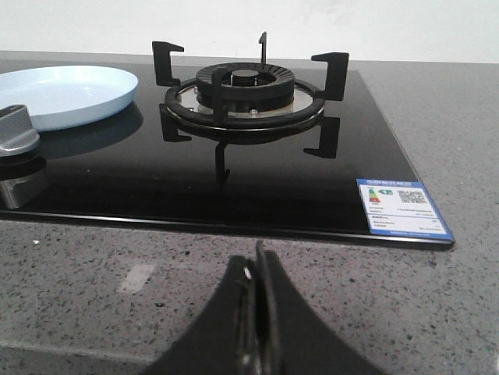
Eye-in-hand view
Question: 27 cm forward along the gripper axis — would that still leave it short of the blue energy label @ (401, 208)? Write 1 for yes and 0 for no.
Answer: 0

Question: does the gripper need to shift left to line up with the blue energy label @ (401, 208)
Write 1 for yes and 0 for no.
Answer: 0

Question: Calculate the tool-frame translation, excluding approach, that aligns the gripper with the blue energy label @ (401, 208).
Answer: right by 9.7 cm, down by 3.6 cm

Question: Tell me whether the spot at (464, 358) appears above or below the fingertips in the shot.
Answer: below

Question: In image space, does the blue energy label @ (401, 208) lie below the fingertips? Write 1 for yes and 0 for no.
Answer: 0

